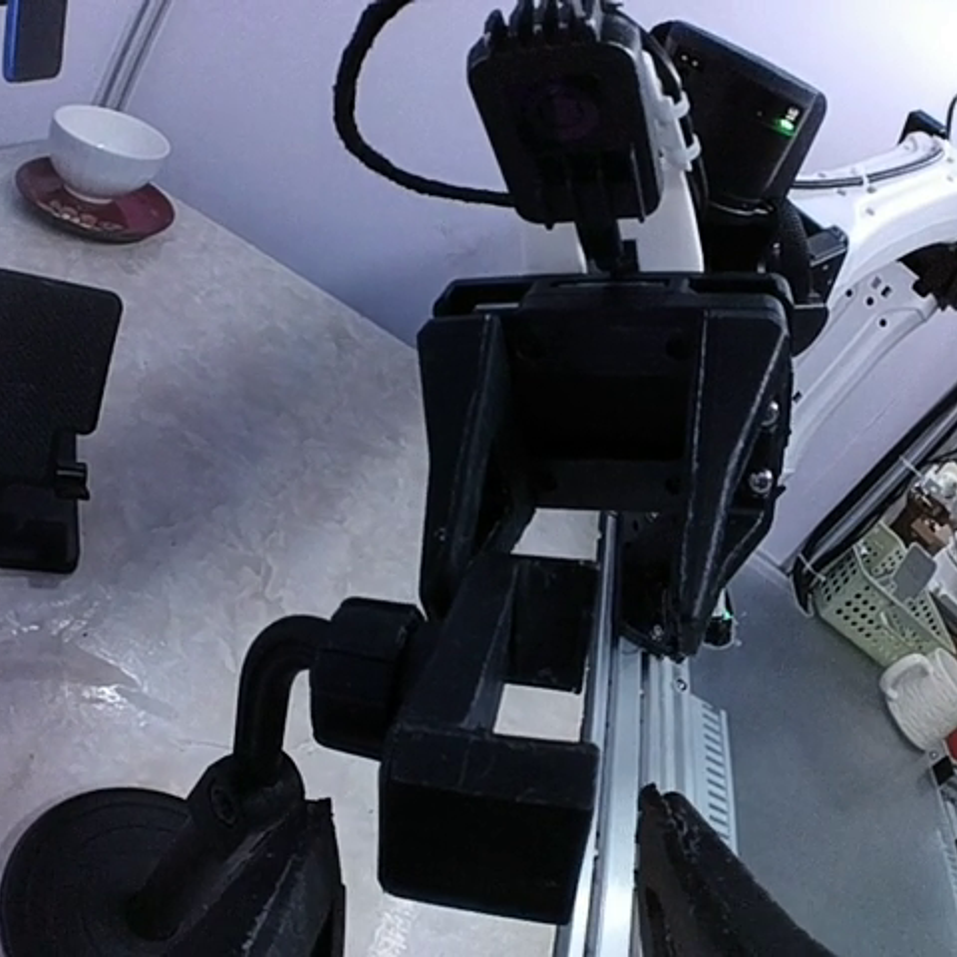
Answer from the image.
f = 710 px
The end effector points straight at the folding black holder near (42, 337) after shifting 192 mm left and 27 mm up.
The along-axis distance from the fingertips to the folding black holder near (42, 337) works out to 203 mm.
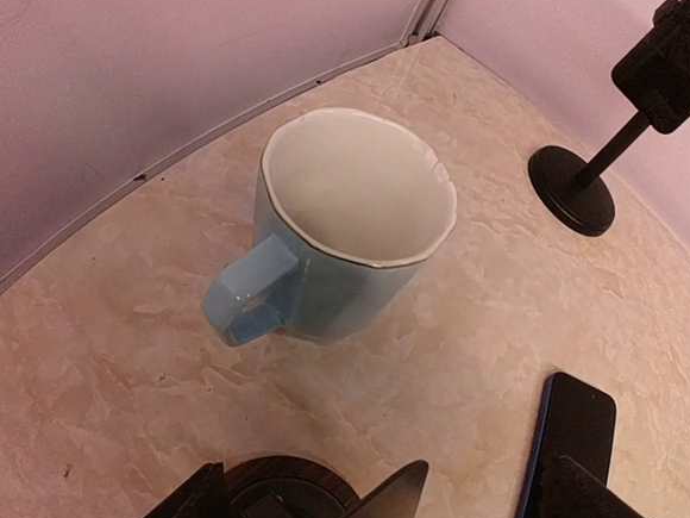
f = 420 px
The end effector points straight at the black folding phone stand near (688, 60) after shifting 235 mm right and 135 mm up.
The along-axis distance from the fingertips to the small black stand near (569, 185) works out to 332 mm.
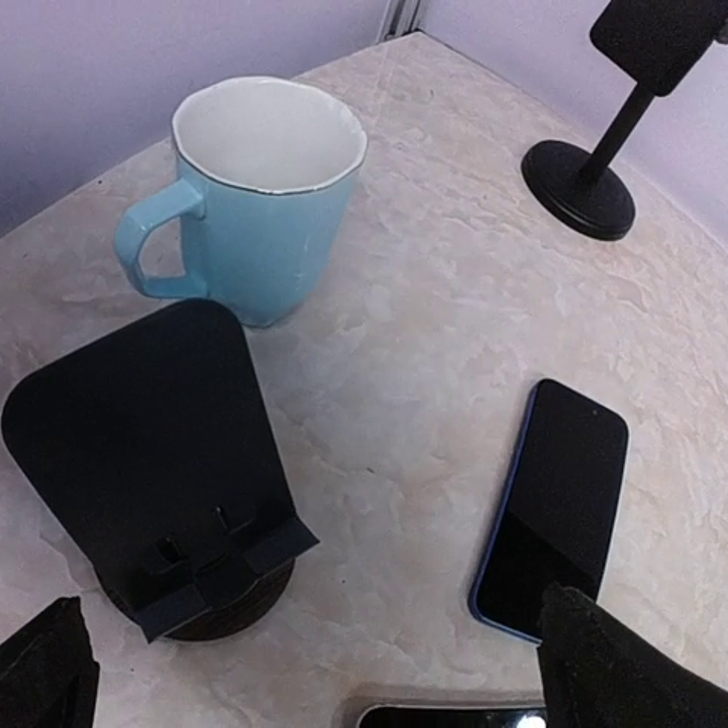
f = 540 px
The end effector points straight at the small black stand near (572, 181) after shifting 221 mm right and 52 mm up.
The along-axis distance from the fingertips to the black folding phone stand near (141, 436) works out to 51 mm.
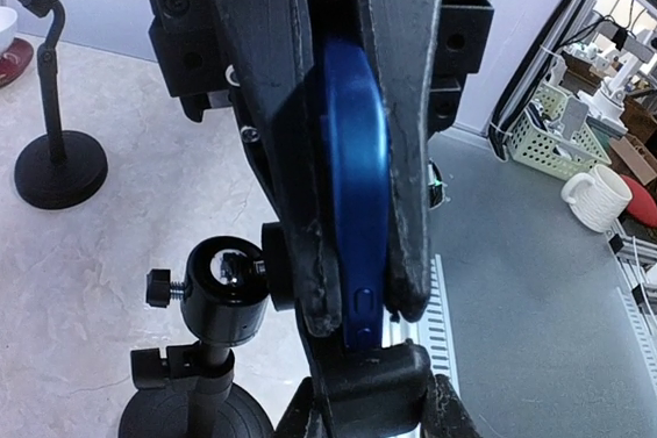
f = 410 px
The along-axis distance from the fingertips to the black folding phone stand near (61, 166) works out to 267 mm.
